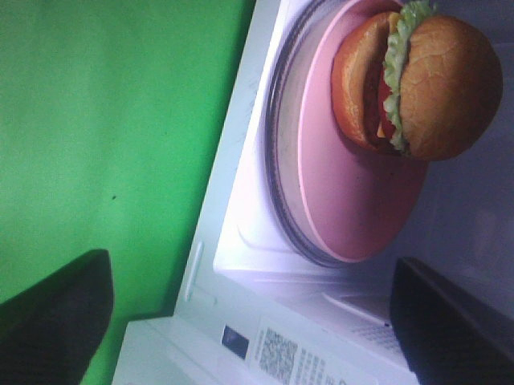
Tell me how much farther the gripper must advance to line up with the burger. Report lengths in centimetres. Around 17.0 cm forward.
side-to-side offset of the burger from fingertips
Report lengths in centimetres. Looks like 10.1 cm to the right.
Lateral offset direction of the pink plate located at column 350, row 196 relative to the TCP: left or right? Right.
The pink plate: still ahead of the fingertips after they advance 40 cm in the direction they face? Write 1 for yes and 0 for no. 0
How much up-down offset separates the burger from the TCP's approach line in the tool frame in centimetres? 4.4 cm up relative to the gripper axis.
